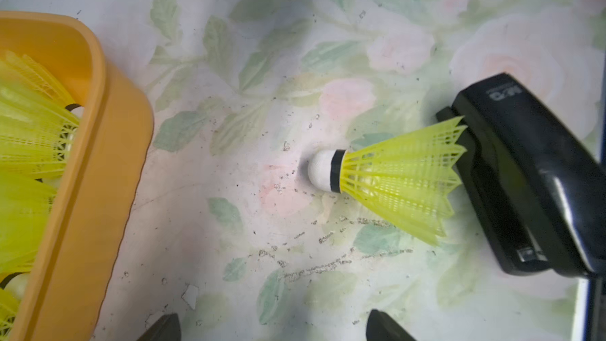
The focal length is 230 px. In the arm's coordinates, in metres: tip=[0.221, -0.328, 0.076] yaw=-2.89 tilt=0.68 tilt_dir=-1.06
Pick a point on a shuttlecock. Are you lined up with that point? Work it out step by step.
Shuttlecock: pixel (399, 176)
Going straight down, the gripper lands at: (292, 282)
Gap right in the image ≈ 0.063 m
Gap up in the image ≈ 0.059 m
Image right, in the arm's axes = (cos(yaw), sin(yaw)) = (cos(-2.89), sin(-2.89)) = (-0.969, -0.249)
Image up, in the arm's axes = (-sin(yaw), cos(yaw)) = (0.249, -0.969)
Move = gap right · image right + gap up · image up = 0.063 · (-0.969, -0.249) + 0.059 · (0.249, -0.969) = (-0.046, -0.073) m
Goal = tip + move = (0.221, -0.328) + (-0.046, -0.073) = (0.175, -0.401) m
Length of the move = √((-0.046)² + (-0.073)²) = 0.086 m
Lined up (within 0.02 m)? 0.086 ≥ 0.02, so no
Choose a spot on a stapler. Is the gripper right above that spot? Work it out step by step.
Stapler: pixel (532, 176)
Going straight down, the gripper lands at: (292, 282)
Gap right in the image ≈ 0.120 m
Gap up in the image ≈ 0.056 m
Image right, in the arm's axes = (cos(yaw), sin(yaw)) = (cos(-2.89), sin(-2.89)) = (-0.969, -0.249)
Image up, in the arm's axes = (-sin(yaw), cos(yaw)) = (0.249, -0.969)
Move = gap right · image right + gap up · image up = 0.120 · (-0.969, -0.249) + 0.056 · (0.249, -0.969) = (-0.102, -0.084) m
Goal = tip + move = (0.221, -0.328) + (-0.102, -0.084) = (0.119, -0.412) m
Length of the move = √((-0.102)² + (-0.084)²) = 0.132 m
Lined up (within 0.02 m)? 0.132 ≥ 0.02, so no
